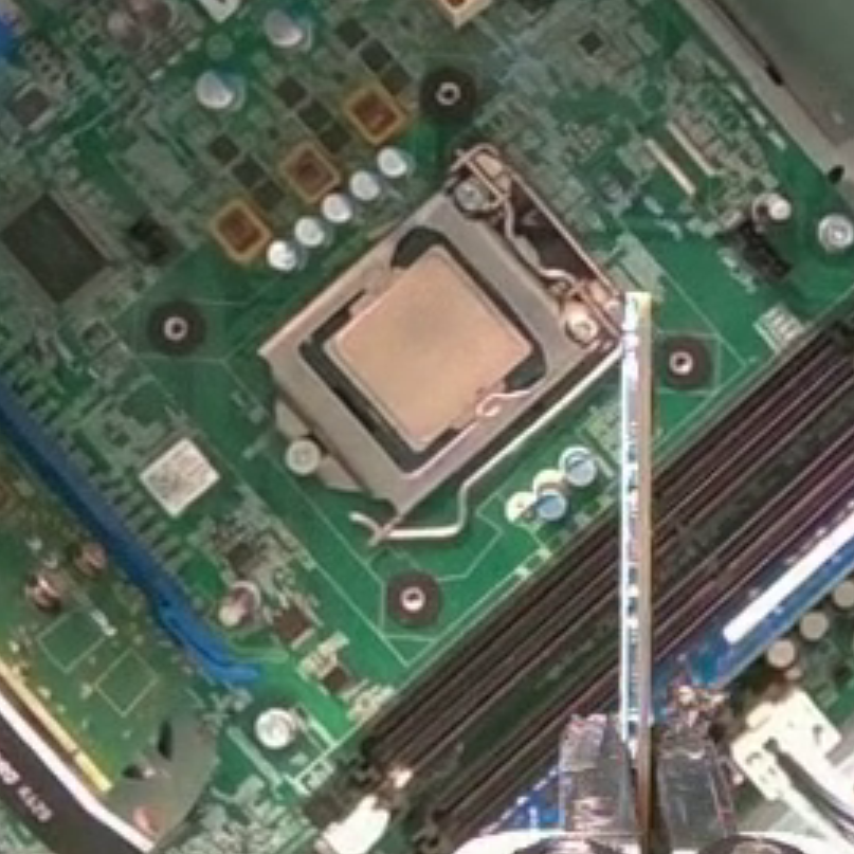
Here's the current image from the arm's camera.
would the processor socket at (477, 312) be more than 31 millimetres across
Reply YES or NO.
YES.
I need the length of the processor socket at (477, 312). Report lengths in millimetres.
66
Estimate depth: the green motherboard at (188, 341). Report lengths in millimetres.
262
